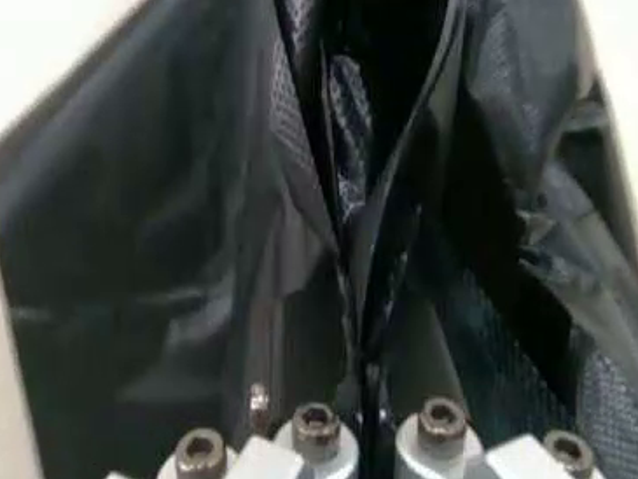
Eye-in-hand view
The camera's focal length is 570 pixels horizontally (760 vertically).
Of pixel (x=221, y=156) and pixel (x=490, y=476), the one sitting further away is pixel (x=221, y=156).
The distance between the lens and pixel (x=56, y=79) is 23.1 cm.
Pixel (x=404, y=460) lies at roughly 8.7 cm from the camera.
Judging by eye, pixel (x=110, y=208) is 21.5 cm from the camera.
